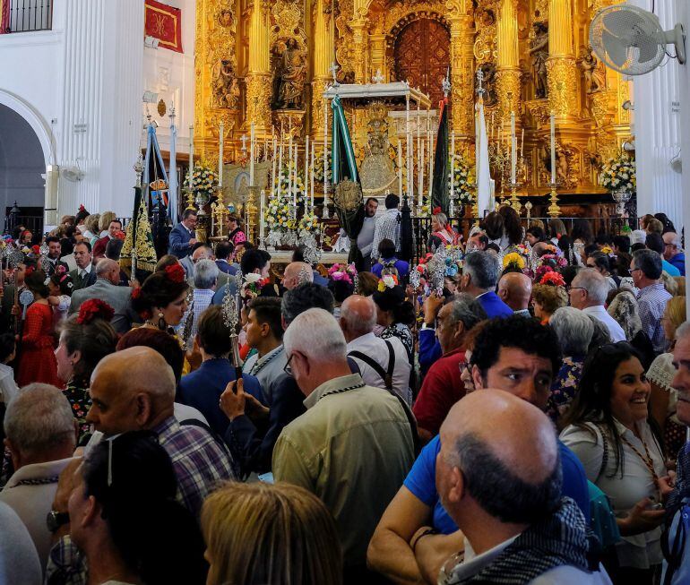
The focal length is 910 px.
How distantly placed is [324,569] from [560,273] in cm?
577

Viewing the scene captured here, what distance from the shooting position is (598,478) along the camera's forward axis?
3010 millimetres

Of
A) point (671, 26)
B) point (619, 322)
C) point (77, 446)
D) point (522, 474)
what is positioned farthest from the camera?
point (671, 26)

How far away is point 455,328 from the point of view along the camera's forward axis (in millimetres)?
4188

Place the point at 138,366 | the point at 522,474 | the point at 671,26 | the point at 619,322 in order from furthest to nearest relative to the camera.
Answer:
the point at 671,26 → the point at 619,322 → the point at 138,366 → the point at 522,474

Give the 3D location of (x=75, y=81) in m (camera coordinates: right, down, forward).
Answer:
(-4.78, -3.74, 16.23)

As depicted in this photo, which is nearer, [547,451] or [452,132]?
[547,451]

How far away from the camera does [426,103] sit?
1627cm

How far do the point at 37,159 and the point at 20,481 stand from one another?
18.7 meters

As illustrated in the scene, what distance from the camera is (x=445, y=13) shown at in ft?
61.6

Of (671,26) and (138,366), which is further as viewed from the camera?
(671,26)

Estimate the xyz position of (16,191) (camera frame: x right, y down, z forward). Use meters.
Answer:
(-7.25, -2.24, 20.20)

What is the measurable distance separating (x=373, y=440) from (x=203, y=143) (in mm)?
16564

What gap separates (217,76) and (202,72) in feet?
1.11

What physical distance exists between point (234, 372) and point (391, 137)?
44.9ft

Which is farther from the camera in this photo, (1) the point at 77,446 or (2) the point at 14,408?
(1) the point at 77,446

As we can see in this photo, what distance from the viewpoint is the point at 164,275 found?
17.4 ft

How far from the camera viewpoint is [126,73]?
1639 centimetres

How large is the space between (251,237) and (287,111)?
154 inches

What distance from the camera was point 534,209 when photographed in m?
17.4

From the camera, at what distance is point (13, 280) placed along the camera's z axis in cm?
702

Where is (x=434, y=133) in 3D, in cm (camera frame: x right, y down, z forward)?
(162, -289, 1658)

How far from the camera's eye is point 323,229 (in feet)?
45.3
